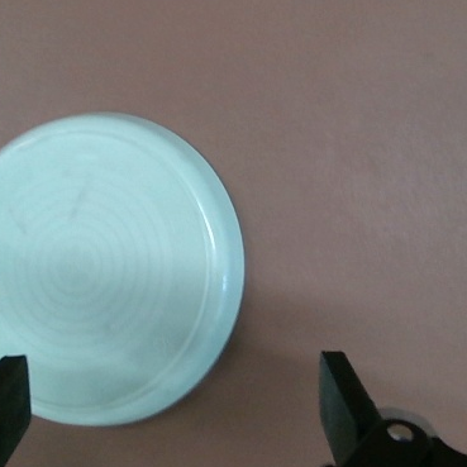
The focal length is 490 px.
How far past the fingertips, in the pointing direction, is the plate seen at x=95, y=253 (millimeters)?
about 108 millimeters
Give me the in-plane correction for aiming the gripper at the plate. Report lengths in millimeters.
left: 52 millimeters / up: 10 millimeters
